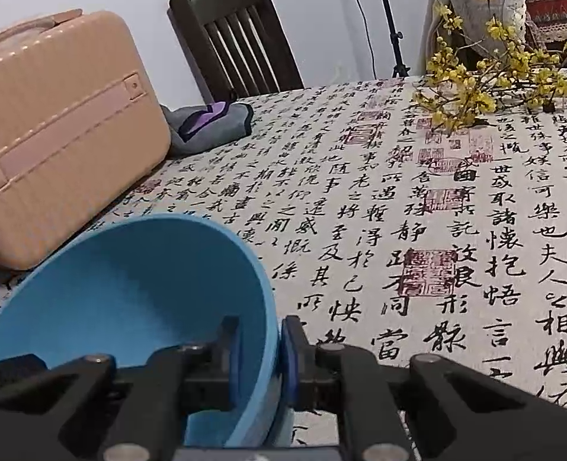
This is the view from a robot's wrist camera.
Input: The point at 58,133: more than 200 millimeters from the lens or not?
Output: yes
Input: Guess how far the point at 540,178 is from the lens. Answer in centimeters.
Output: roughly 34.6 centimeters
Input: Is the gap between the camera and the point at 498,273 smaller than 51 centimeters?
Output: yes
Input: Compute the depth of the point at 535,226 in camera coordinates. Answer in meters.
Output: roughly 0.299 meters
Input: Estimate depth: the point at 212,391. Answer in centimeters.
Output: roughly 9.3 centimeters
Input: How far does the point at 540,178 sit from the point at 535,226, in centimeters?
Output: roughly 7.5 centimeters
